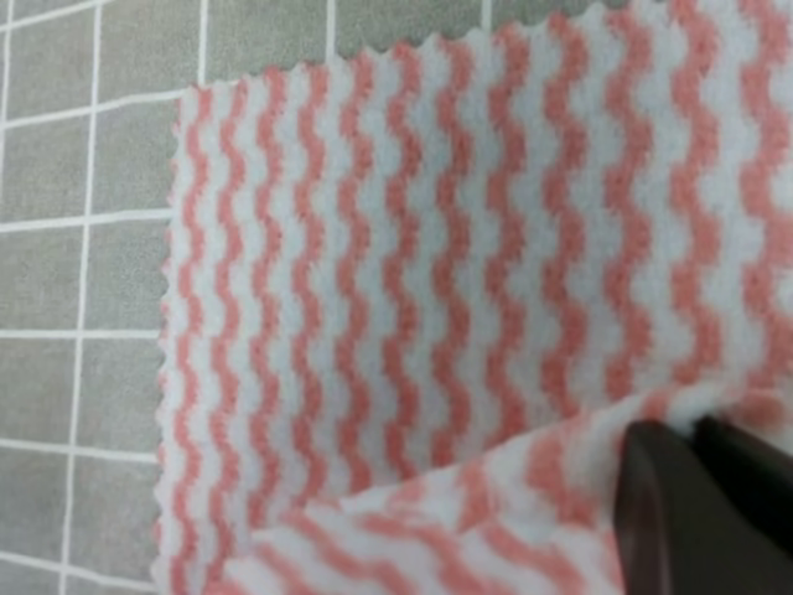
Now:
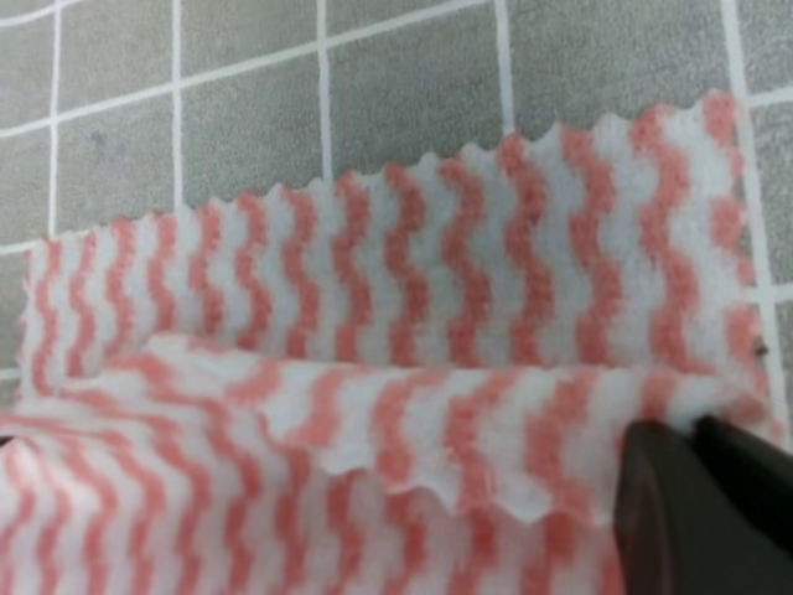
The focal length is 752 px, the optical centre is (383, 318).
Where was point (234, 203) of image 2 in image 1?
[389, 53]
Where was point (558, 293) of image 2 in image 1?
[723, 141]
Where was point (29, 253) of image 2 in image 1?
[178, 101]
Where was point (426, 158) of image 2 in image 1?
[594, 8]
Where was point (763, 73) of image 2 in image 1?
out of view
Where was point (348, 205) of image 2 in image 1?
[508, 53]
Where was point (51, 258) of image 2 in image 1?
[202, 104]
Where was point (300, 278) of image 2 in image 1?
[454, 127]
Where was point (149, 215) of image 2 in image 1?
[300, 64]
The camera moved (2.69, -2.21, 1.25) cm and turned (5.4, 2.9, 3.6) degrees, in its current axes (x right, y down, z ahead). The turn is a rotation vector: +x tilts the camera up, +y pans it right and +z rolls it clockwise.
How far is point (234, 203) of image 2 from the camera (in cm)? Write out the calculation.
Same point in image 1: (389, 53)
Lens distortion: small
Corrected for the turn = (389, 53) rotated by (-5.4, -2.9, -3.6) degrees = (337, 131)
Disparity in x = 337 − 234 = 103 px
Pixels from centre = 337 − 383 = -46 px
Depth = (focal length × move right − pixels from centre × move ahead) ÷ disparity = (752 × 2.69 − (-46) × 1.25) ÷ 103 = (2022.88 − (-57.5)) ÷ 103 = 2080.38 ÷ 103 = 20.2 cm
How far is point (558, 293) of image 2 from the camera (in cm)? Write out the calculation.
Same point in image 1: (723, 141)
Lens distortion: small
Corrected for the turn = (723, 141) rotated by (-5.4, -2.9, -3.6) degrees = (663, 198)
Disparity in x = 663 − 558 = 105 px
Pixels from centre = 663 − 383 = 280 px
Depth = (focal length × move right − pixels from centre × move ahead) ÷ disparity = (752 × 2.69 − 280 × 1.25) ÷ 105 = (2022.88 − 350) ÷ 105 = 1672.88 ÷ 105 = 15.9 cm
